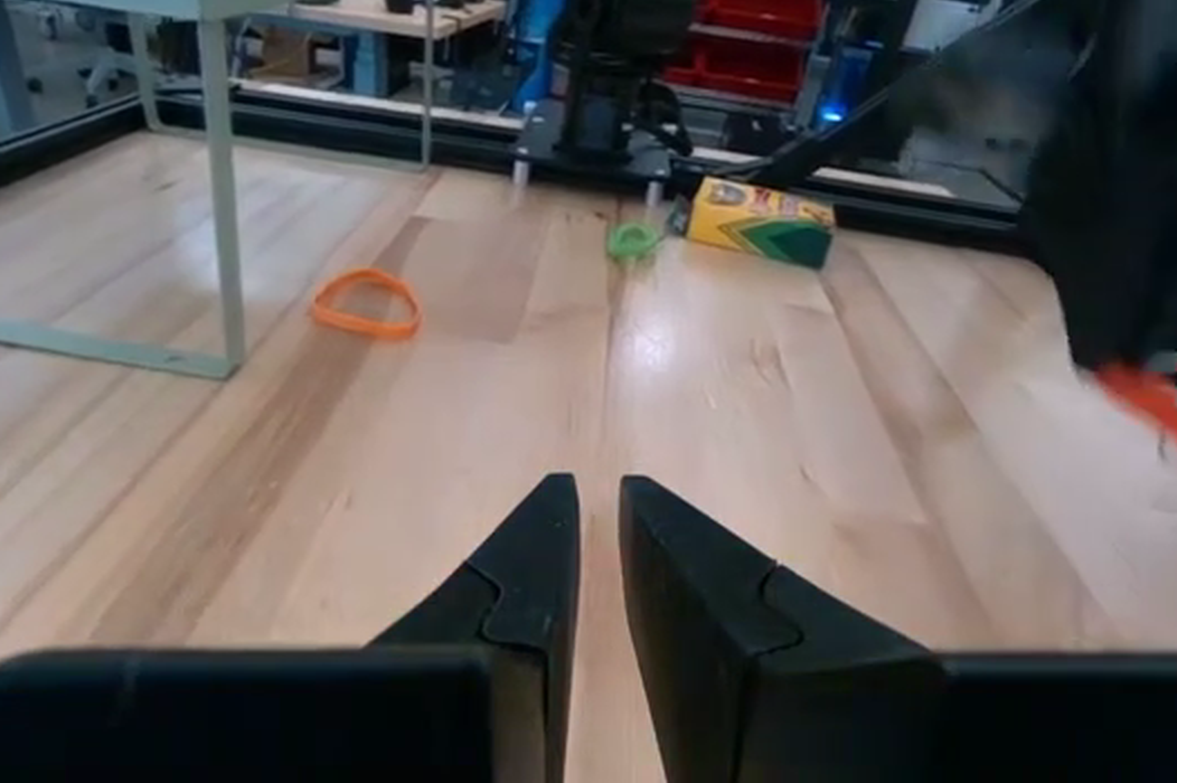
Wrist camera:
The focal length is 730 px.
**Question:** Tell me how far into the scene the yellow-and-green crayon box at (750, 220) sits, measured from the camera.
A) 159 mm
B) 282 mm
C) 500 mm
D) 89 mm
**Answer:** C

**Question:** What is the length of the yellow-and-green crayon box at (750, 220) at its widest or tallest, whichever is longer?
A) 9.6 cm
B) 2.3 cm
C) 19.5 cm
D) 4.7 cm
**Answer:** A

